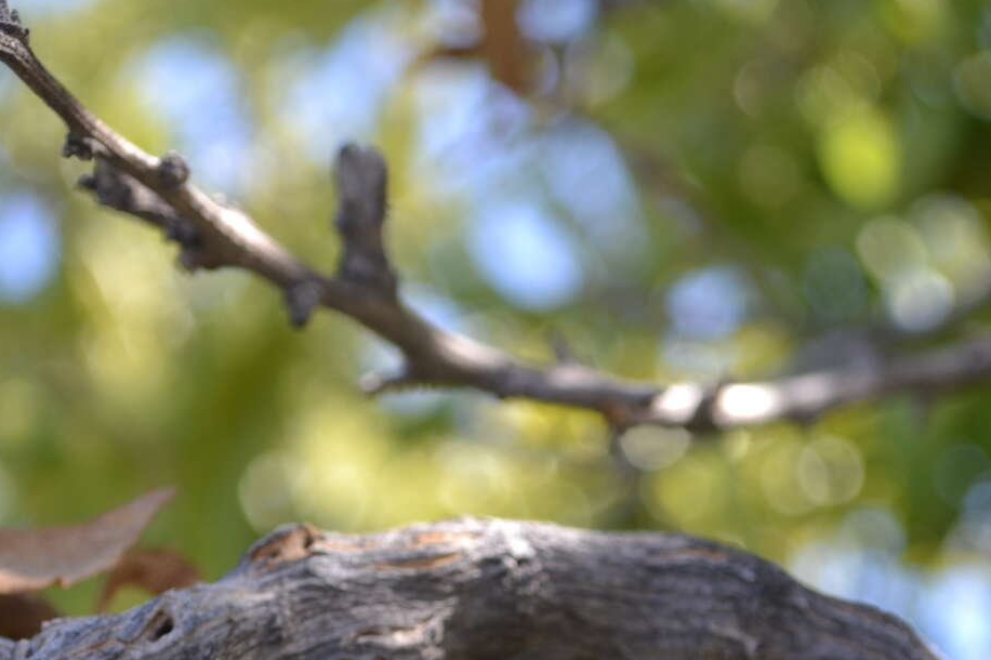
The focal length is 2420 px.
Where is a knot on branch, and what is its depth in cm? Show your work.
Position in the image: (361, 220)
Endpoints: (355, 146), (372, 290)
Span in pixels = sqrt((372 - 355)**2 + (290 - 146)**2) = 145 px
Physical span ~ 1.7 cm
Depth = focal length * physical span / span in pixels = 2420 * 1.7 / 145 = 28.4 cm
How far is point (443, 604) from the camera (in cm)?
24.3
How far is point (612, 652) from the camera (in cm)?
25.6
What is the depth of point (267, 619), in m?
0.229
